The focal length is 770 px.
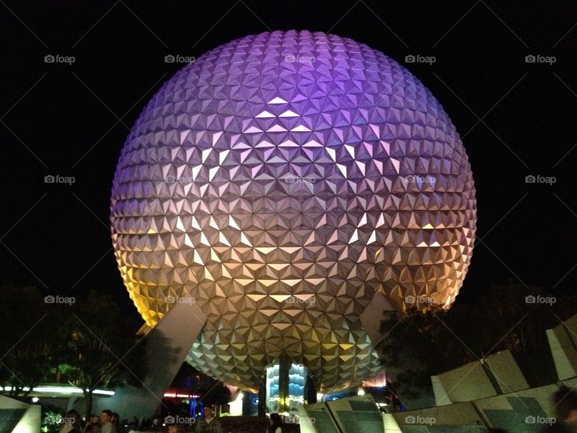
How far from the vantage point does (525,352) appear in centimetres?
2903

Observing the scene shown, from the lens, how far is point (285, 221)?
28.3 metres

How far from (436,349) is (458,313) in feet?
6.78

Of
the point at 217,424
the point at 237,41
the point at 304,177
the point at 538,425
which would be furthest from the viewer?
the point at 237,41

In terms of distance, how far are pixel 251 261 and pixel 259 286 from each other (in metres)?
0.98

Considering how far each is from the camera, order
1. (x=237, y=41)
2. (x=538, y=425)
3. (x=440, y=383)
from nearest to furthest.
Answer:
(x=538, y=425)
(x=440, y=383)
(x=237, y=41)

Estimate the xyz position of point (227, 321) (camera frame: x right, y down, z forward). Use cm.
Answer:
(-233, 400, 2952)

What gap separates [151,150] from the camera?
102ft

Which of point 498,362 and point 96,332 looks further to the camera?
point 96,332

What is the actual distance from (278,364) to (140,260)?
685 cm

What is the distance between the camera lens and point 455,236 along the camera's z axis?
30922mm

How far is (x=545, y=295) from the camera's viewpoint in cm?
3500

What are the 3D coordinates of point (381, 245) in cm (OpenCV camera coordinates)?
(348, 107, 2898)

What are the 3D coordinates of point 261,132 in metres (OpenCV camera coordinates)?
(-0.99, -3.12, 28.78)

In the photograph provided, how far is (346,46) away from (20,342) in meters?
17.6

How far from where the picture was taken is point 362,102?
1168 inches

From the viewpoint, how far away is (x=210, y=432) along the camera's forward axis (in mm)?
14453

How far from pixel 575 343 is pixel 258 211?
14621 mm

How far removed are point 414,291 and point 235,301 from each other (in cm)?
702

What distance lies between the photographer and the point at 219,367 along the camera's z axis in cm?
3145

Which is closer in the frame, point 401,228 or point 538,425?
point 538,425

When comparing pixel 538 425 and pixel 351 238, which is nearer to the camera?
pixel 538 425

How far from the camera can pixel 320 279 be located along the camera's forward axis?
93.7 feet
